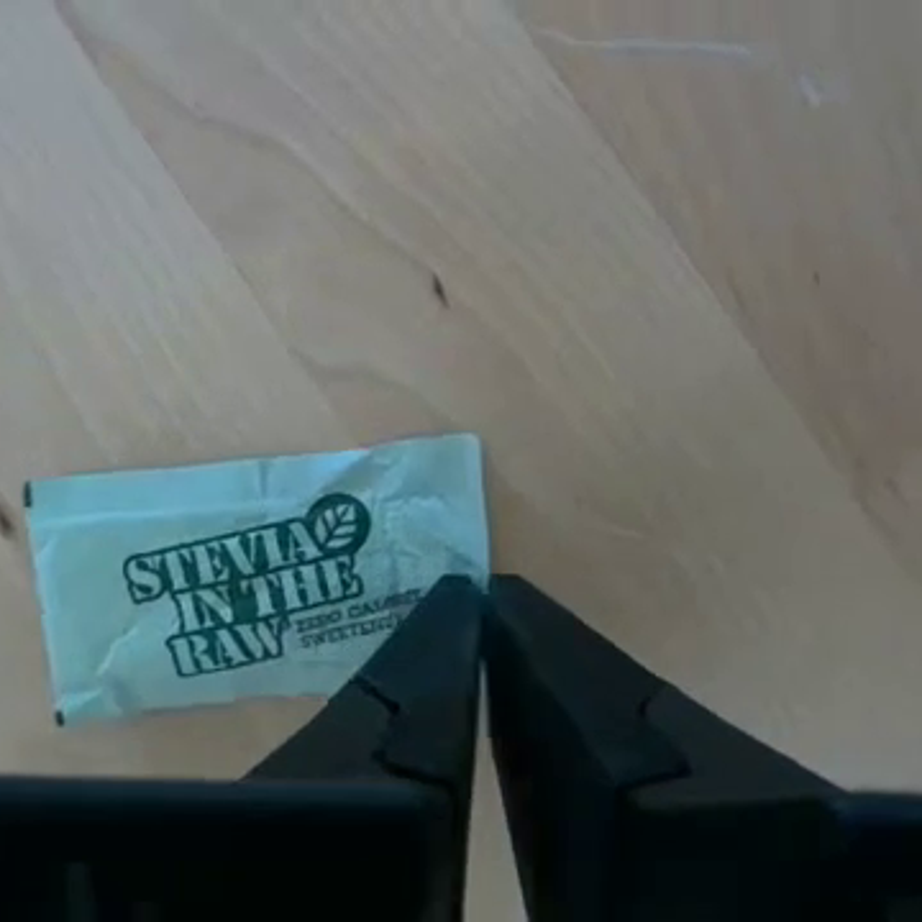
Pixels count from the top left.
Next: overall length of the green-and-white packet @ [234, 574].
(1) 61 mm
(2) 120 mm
(1) 61 mm

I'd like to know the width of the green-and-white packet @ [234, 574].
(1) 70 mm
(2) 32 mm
(2) 32 mm

